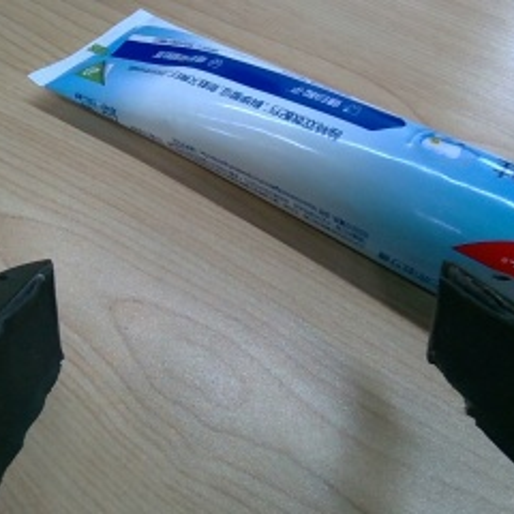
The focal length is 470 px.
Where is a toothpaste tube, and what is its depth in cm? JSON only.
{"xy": [418, 198], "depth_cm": 11.4}
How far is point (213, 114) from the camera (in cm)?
13.9
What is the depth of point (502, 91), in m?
0.18
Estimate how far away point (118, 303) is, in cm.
13.2
